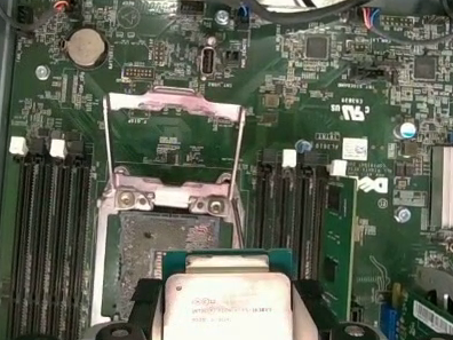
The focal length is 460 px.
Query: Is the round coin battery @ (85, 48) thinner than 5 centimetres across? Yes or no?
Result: Yes
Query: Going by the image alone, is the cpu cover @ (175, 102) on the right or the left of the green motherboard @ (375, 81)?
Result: Left
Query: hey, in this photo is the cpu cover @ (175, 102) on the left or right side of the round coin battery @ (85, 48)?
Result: Right
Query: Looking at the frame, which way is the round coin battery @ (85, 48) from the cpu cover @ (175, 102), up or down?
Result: Up
